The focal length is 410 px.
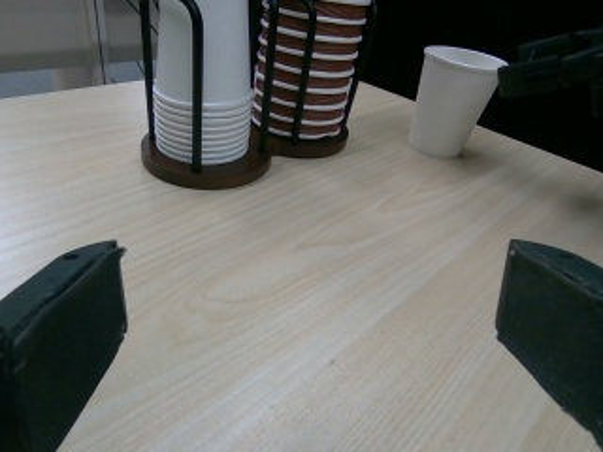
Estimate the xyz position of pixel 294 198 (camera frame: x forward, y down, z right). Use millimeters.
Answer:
(312, -21, -6)

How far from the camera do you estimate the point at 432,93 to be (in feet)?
1.254

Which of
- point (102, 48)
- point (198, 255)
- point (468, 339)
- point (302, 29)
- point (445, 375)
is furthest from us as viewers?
point (102, 48)

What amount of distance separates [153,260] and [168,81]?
13.0cm

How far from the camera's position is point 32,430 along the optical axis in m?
0.058

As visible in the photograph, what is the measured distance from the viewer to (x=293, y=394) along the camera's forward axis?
0.587ft

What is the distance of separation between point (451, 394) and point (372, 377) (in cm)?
3.7

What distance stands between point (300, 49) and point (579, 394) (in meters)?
0.305

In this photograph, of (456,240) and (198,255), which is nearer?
(198,255)

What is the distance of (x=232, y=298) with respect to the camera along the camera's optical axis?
21.9cm

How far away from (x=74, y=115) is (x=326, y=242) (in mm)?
277

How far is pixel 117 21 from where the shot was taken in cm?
145.4

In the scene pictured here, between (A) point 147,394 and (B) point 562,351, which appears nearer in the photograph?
(B) point 562,351

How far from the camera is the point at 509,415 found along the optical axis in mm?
189

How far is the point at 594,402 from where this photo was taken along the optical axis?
2.73 inches

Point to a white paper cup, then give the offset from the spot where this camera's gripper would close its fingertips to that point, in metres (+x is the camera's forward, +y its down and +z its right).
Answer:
[453,100], offset (0.261, -0.120, 0.132)

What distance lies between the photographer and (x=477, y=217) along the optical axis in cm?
33.1

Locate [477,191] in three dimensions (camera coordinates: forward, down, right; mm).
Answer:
(368, -31, 154)
